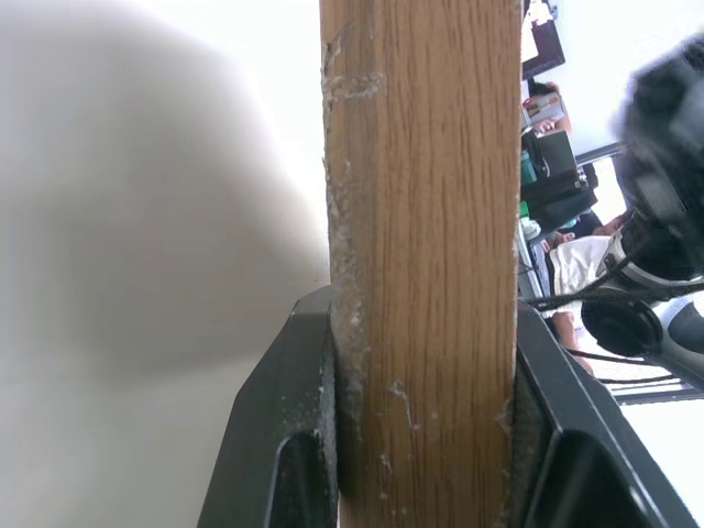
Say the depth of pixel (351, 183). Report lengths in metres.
0.060
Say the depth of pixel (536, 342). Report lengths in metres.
0.069
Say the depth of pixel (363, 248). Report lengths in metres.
0.060
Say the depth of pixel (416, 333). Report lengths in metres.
0.061
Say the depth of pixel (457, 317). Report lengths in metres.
0.060
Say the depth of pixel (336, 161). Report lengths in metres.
0.062
